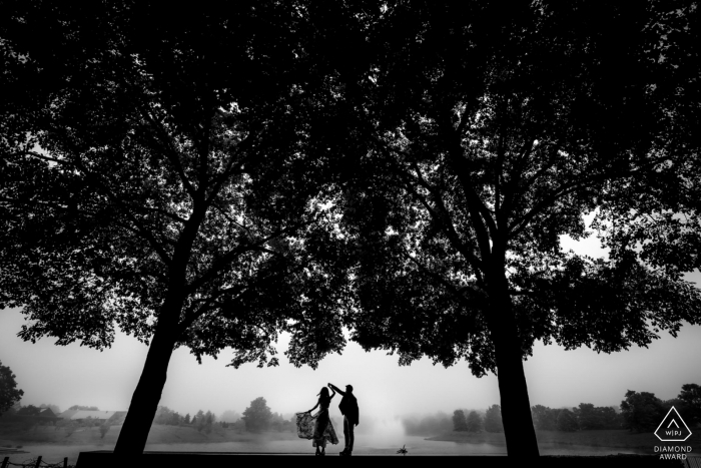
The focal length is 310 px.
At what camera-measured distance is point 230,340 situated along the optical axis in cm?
1622

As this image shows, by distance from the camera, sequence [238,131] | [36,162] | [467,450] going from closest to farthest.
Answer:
[36,162] → [238,131] → [467,450]

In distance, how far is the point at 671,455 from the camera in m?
12.5

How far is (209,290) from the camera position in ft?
55.7

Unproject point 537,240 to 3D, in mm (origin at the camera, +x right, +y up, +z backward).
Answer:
(9475, -305, -15625)

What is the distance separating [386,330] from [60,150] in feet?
54.6

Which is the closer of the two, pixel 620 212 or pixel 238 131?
pixel 620 212

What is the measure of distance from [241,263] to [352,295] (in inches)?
256

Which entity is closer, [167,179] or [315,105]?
[315,105]

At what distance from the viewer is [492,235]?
508 inches

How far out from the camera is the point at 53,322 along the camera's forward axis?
13844 millimetres

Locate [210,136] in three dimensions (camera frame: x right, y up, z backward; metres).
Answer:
(-7.14, 4.97, -15.75)

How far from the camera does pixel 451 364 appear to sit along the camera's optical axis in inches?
707

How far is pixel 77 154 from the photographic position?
1159 centimetres

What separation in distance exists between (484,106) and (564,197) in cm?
662

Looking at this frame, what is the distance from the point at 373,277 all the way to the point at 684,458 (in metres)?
17.4

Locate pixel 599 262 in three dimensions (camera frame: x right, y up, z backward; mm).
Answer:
(11590, -1306, -14344)

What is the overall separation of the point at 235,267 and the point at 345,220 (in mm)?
6988

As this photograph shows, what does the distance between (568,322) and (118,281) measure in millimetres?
21183

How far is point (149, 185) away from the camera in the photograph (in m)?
15.4

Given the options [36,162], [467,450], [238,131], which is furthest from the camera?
[467,450]

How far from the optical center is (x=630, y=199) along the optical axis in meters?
12.5

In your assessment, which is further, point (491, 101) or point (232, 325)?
point (232, 325)
